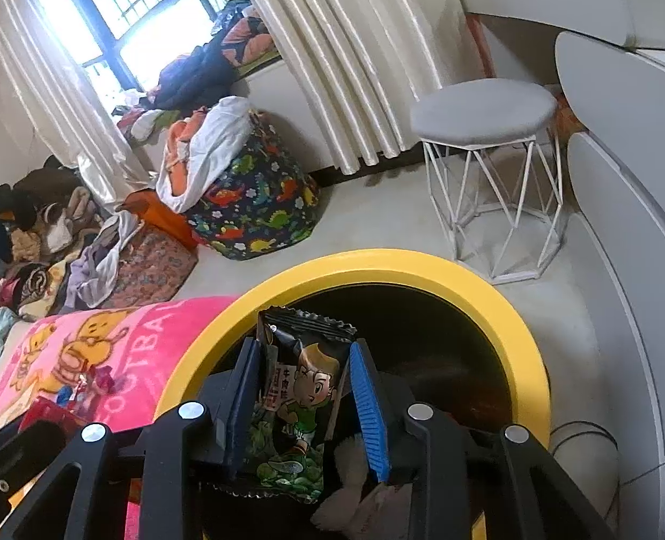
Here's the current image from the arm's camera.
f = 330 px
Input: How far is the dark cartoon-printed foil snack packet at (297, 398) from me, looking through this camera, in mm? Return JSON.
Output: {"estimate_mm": 109}
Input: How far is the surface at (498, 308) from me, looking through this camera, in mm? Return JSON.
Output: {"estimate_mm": 180}
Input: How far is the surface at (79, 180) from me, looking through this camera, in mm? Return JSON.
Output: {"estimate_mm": 1456}
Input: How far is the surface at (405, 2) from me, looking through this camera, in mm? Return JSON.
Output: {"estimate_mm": 768}
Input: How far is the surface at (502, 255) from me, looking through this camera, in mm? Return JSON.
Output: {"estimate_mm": 771}
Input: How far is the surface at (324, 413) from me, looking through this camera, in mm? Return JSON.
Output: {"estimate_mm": 108}
